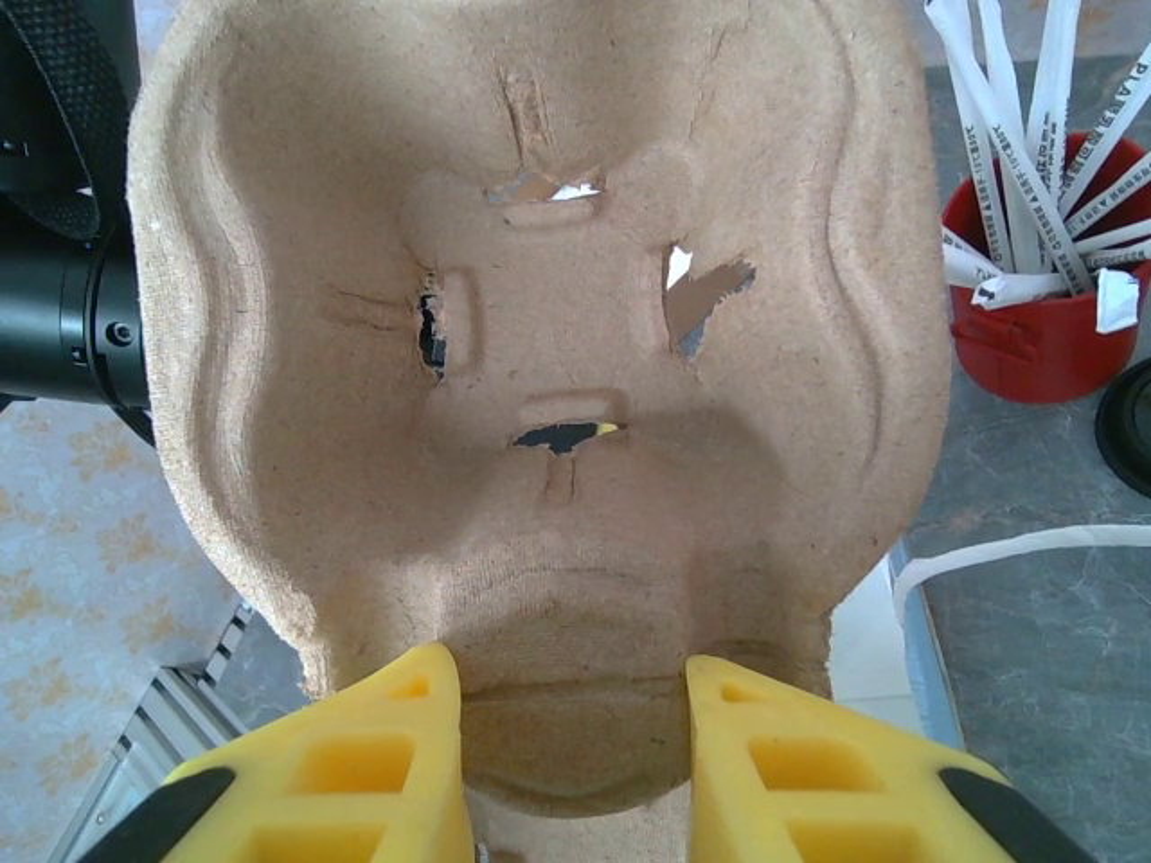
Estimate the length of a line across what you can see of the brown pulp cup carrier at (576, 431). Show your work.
Actual size ≈ 10.0 cm
Edges: (155, 431), (943, 431)
Size in the image = 943 − 155 = 788 px
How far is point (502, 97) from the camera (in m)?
0.107
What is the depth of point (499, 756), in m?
0.088
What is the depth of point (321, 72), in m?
0.099
